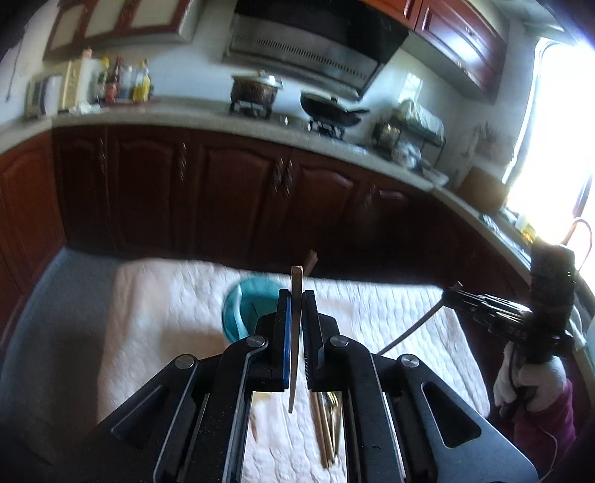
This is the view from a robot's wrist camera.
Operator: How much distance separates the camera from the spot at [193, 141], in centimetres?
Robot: ~75.2 cm.
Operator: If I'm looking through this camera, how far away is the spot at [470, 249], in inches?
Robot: ~31.3 in.
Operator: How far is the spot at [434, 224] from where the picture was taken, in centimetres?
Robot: ~101.0 cm.
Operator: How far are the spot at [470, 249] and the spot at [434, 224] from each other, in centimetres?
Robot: ~25.3 cm.
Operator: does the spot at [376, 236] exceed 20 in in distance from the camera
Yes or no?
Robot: Yes.
